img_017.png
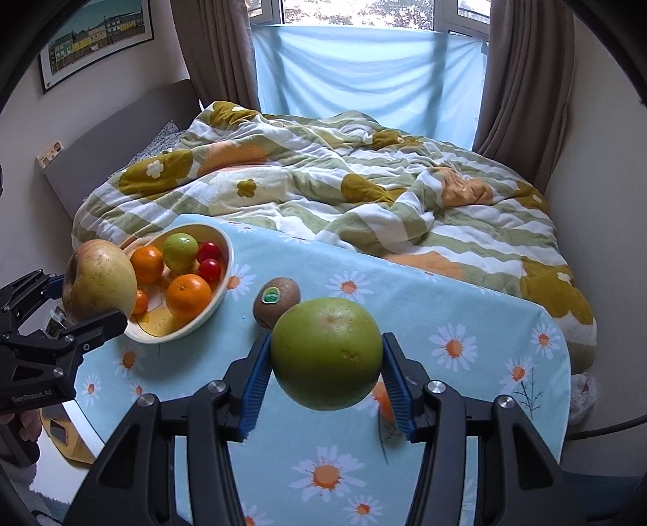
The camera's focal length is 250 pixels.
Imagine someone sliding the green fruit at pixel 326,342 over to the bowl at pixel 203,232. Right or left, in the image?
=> left
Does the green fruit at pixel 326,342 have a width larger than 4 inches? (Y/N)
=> N
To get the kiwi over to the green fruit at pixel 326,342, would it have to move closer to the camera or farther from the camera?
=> closer
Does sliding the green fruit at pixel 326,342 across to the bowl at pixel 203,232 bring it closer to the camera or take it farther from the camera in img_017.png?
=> farther
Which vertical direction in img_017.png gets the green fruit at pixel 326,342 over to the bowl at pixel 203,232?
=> up
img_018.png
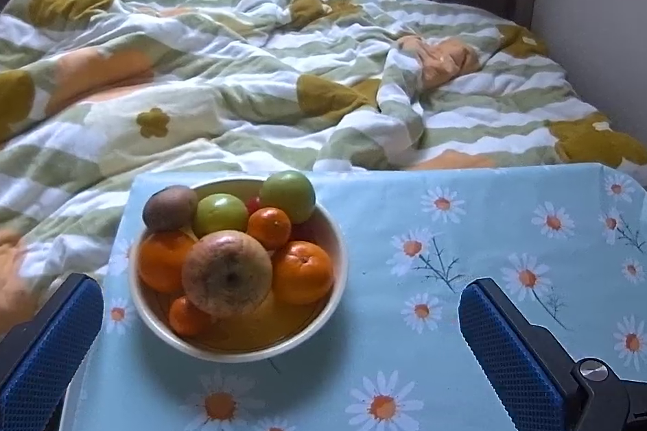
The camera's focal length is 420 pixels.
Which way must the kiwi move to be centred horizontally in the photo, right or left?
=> right
